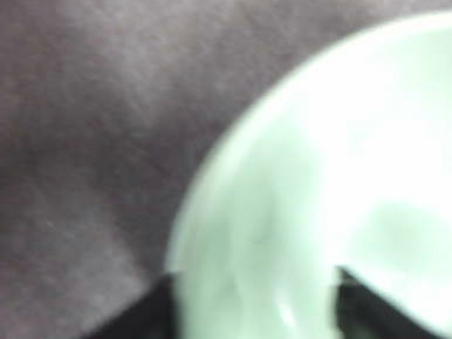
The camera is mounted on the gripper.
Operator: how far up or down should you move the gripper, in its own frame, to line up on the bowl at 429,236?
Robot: 22 mm down
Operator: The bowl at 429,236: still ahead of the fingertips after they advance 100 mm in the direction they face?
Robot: No
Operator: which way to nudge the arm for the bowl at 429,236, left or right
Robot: Right
